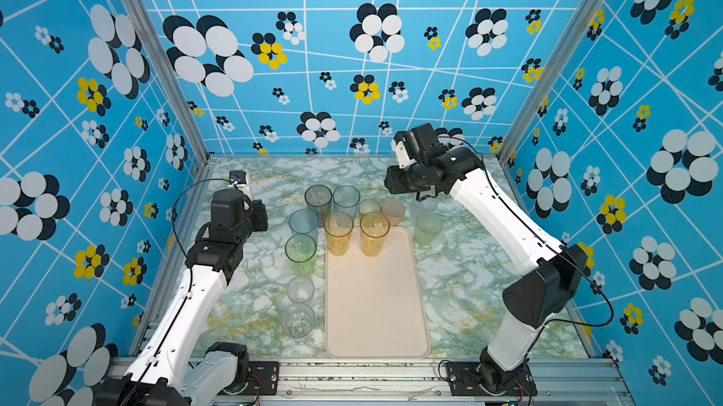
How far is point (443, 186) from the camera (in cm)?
58.2
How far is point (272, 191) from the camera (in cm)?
112.3
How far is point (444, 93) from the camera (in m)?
1.061
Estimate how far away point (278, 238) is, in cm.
100.4
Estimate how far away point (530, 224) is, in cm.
48.8
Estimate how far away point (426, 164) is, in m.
0.612
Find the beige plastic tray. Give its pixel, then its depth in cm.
(373, 305), 85.7 cm
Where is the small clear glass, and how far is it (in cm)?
(300, 288), 89.0 cm
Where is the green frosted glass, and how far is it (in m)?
(424, 236), 0.977 m
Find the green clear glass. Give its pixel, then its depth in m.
(300, 254), 0.836 m
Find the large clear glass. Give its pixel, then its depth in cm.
(298, 319), 83.8 cm
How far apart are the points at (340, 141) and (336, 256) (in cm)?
47.0
